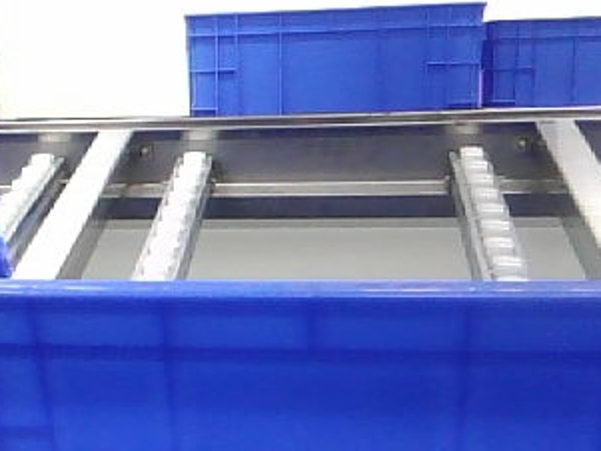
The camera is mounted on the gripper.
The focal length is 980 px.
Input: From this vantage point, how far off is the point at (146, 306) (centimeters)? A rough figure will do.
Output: 45 centimeters, roughly.
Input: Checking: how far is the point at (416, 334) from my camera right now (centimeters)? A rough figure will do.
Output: Looks like 46 centimeters.
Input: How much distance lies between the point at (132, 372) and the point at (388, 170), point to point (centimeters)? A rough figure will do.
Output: About 73 centimeters.
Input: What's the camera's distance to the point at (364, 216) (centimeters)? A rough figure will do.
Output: About 115 centimeters from the camera.
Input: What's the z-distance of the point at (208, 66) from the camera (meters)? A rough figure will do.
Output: Around 1.50 meters.
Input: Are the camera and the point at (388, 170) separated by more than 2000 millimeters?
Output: no
